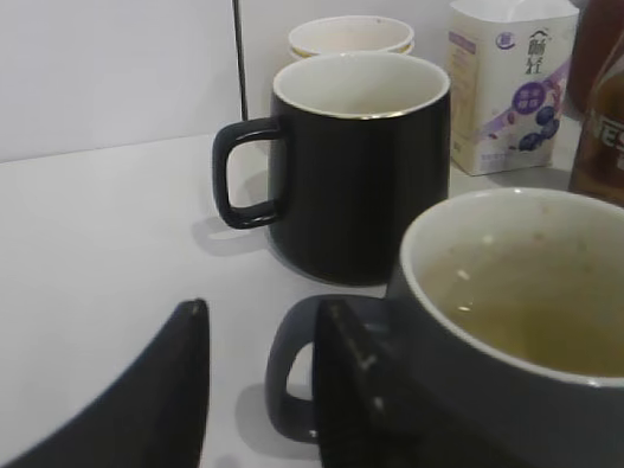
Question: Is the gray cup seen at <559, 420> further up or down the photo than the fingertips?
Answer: The gray cup seen at <559, 420> is further down in the photo.

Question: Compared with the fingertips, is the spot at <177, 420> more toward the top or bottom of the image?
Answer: The spot at <177, 420> is nearer the bottom of the image than the fingertips.

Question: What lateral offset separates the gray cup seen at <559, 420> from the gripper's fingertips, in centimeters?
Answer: Close to 6.6 cm to the right.

